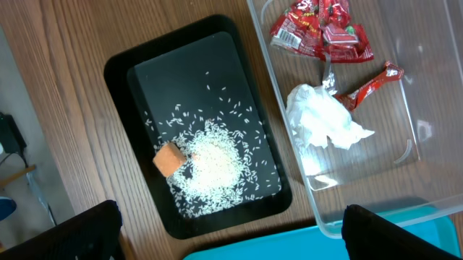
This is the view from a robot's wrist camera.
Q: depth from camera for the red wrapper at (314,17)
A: about 29.4cm
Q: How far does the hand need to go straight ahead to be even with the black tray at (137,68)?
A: about 27.3cm
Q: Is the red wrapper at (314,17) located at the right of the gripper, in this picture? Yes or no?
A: yes
